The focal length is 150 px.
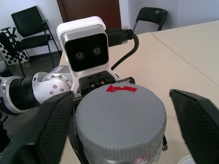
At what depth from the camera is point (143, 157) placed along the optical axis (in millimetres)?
74

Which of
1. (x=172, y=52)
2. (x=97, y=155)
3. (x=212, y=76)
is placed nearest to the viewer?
(x=97, y=155)

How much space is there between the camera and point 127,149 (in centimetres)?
6.7

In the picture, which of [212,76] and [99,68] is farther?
[212,76]

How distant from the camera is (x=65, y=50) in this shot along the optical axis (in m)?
0.142

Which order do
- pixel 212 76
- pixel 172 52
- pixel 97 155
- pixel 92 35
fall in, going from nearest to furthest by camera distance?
pixel 97 155 → pixel 92 35 → pixel 212 76 → pixel 172 52

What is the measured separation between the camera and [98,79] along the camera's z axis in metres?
0.166

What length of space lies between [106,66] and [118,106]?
0.311 ft

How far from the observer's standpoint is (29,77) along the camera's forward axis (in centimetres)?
24.9

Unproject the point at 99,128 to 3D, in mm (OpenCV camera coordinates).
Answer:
(-5, 23, 75)

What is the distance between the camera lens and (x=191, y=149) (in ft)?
0.266

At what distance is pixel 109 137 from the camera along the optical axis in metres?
0.071

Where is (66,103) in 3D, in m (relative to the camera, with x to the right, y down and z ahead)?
(-0.025, 0.012, 0.089)

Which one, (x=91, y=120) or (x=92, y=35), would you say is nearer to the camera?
(x=91, y=120)

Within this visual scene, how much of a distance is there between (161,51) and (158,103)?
0.491 m

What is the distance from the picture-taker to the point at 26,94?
0.239 metres

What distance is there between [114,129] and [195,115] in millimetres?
41

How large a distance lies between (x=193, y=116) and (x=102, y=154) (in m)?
0.049

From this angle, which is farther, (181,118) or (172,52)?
(172,52)

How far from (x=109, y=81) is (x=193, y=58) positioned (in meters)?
0.408

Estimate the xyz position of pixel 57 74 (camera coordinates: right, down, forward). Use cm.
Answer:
(-8.1, -1.2, 23.6)

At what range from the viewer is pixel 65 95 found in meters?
0.090

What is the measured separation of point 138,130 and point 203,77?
1.259ft
